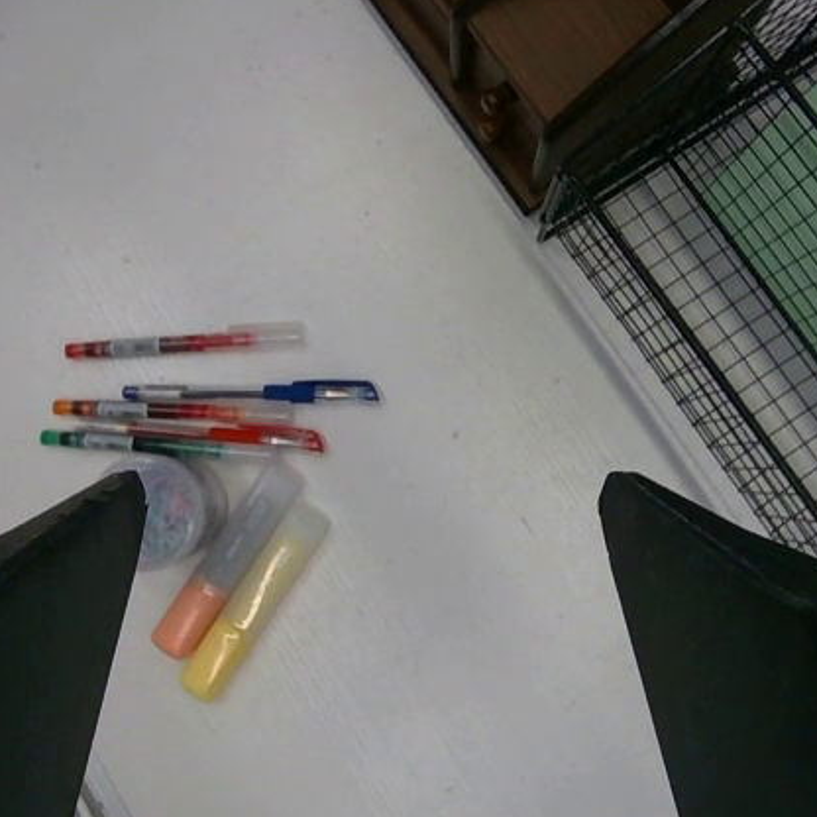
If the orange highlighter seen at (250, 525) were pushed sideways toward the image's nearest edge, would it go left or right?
left
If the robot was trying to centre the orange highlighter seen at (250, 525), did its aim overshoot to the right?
yes
